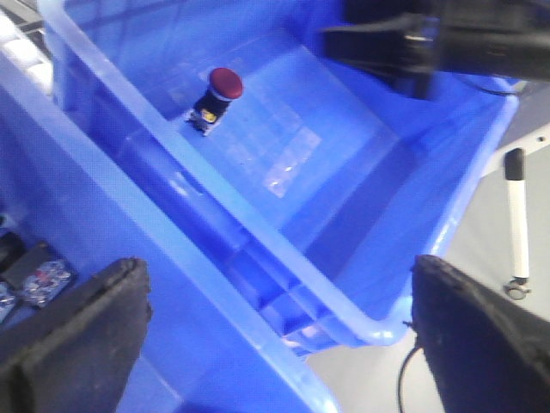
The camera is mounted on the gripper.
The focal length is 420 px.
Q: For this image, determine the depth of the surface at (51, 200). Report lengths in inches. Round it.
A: Maybe 11 inches.
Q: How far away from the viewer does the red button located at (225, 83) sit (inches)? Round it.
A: Somewhere near 17 inches.
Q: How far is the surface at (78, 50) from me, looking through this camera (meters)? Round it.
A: That's 0.27 meters.
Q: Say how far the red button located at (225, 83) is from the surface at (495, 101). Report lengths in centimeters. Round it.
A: Estimated: 35 centimeters.
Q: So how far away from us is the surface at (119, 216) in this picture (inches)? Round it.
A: Somewhere near 9 inches.
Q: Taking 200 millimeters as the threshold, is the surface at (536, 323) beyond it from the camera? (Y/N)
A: N
